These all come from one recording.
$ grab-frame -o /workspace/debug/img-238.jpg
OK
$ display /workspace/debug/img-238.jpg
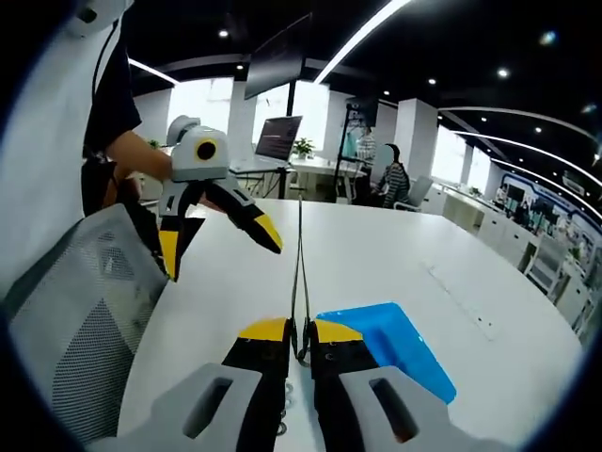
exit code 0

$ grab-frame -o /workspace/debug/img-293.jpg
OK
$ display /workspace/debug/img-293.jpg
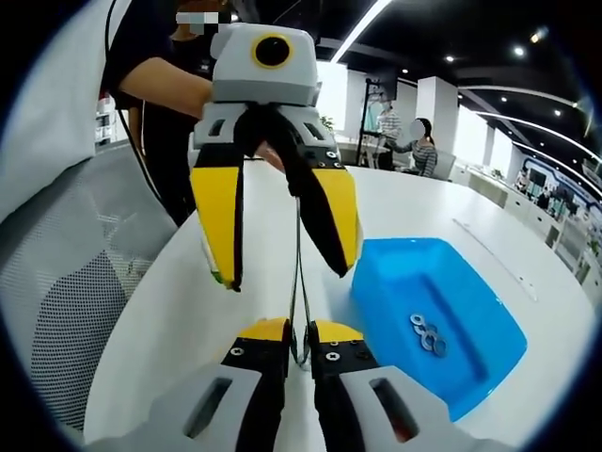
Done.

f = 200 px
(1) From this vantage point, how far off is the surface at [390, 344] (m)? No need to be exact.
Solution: approximately 0.11 metres
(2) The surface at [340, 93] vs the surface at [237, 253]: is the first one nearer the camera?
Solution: no
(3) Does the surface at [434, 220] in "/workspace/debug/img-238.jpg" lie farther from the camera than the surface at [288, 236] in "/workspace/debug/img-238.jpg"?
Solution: yes
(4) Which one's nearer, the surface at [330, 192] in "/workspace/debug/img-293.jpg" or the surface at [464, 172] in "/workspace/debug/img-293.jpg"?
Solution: the surface at [330, 192] in "/workspace/debug/img-293.jpg"
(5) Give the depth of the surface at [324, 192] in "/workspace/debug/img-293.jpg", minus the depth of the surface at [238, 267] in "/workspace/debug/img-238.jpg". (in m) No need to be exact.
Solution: -0.28 metres
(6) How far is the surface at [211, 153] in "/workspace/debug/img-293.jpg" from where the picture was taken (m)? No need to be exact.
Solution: approximately 0.08 metres
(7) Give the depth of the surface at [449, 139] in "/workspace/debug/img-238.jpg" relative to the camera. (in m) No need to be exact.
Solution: approximately 3.89 metres
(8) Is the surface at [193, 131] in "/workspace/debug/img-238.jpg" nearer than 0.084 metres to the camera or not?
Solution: no
